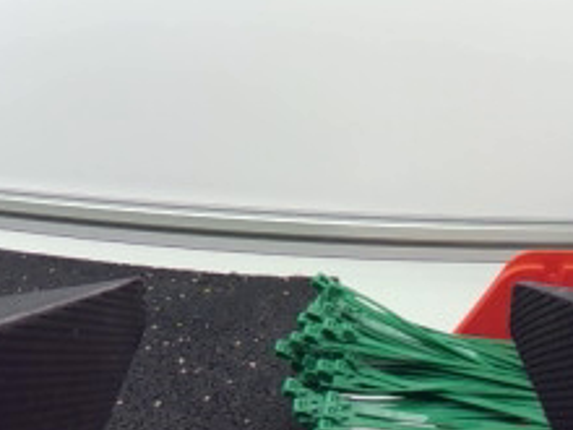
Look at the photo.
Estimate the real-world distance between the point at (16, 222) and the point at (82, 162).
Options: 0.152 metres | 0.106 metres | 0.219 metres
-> 0.106 metres
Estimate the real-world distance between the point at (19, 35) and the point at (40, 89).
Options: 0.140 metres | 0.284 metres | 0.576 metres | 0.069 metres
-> 0.069 metres
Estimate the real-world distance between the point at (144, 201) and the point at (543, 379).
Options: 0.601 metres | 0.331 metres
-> 0.601 metres
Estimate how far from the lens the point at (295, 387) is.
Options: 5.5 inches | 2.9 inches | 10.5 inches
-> 10.5 inches
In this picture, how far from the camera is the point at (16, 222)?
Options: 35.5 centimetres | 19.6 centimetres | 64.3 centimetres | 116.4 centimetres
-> 64.3 centimetres
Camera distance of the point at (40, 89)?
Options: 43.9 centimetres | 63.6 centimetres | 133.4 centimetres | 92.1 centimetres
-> 63.6 centimetres
